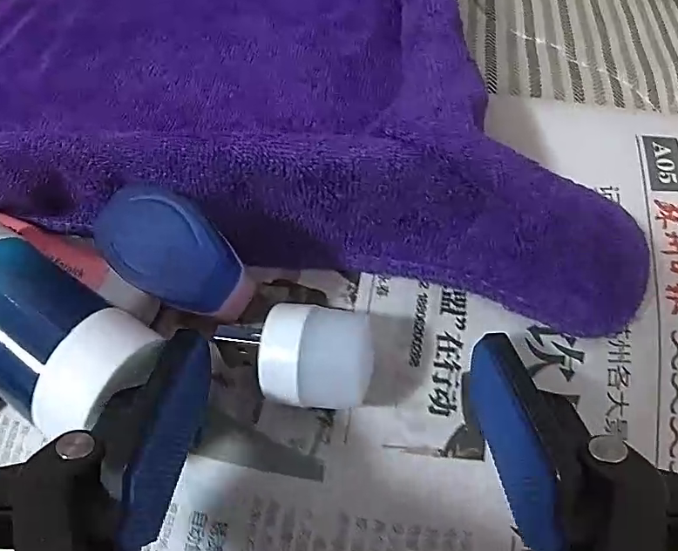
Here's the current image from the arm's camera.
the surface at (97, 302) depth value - 112 mm
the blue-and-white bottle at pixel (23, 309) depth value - 101 mm
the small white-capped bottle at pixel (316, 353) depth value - 111 mm
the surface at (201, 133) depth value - 118 mm
